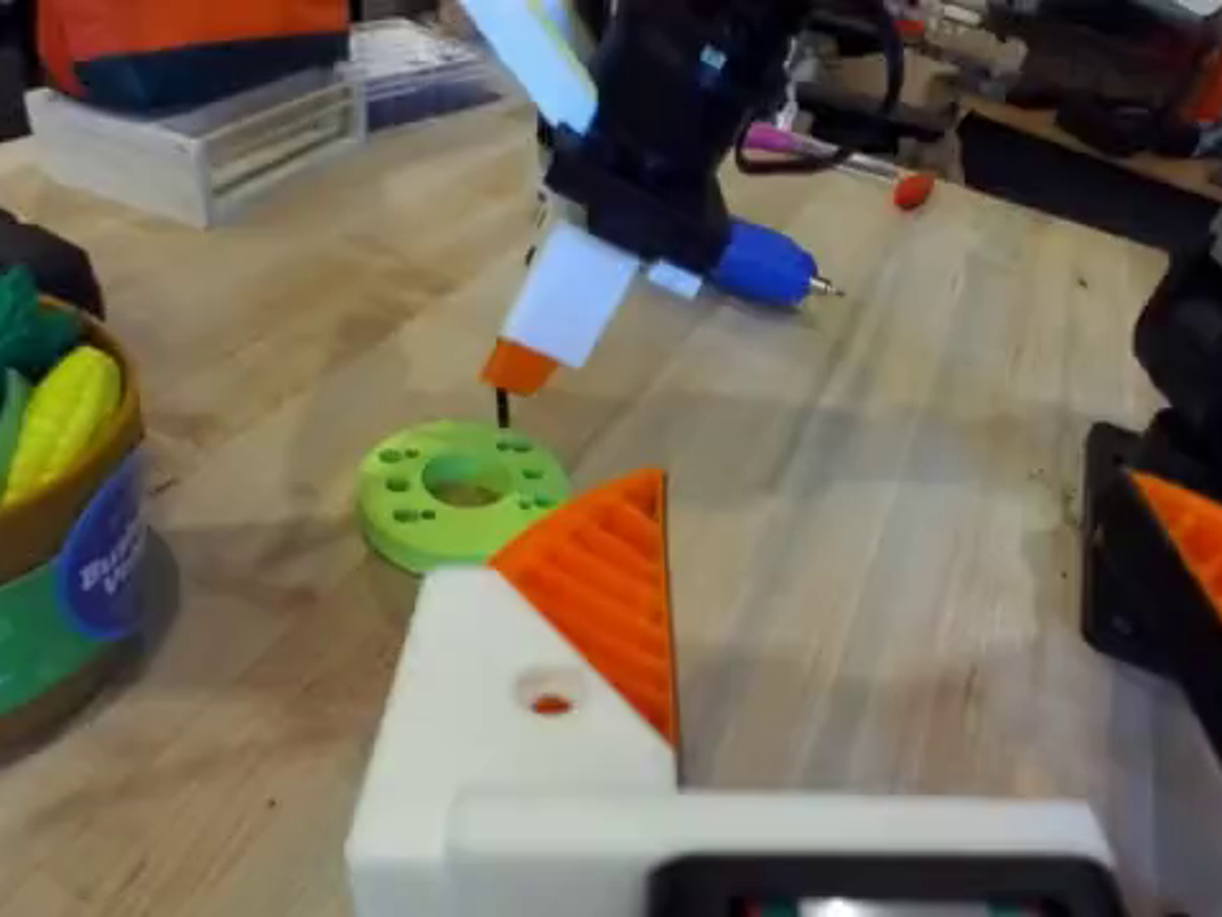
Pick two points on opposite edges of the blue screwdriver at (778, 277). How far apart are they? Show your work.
Physical size ≈ 4.2 cm
Opposite edges: (767, 304), (793, 243)
Size in pixels = √((793 − 767)² + (304 − 243)²) = 66 px
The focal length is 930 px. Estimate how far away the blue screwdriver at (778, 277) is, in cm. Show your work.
Distance from the camera = focal length × physical size / size in pixels = 930 × 4.2 / 66 = 59.2 cm
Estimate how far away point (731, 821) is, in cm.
9.9
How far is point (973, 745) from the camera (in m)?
0.359
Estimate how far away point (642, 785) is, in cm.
11.2
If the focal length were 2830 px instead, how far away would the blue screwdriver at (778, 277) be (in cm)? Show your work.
Distance from the camera = focal length × physical size / size in pixels = 2830 × 4.2 / 66 = 180.1 cm
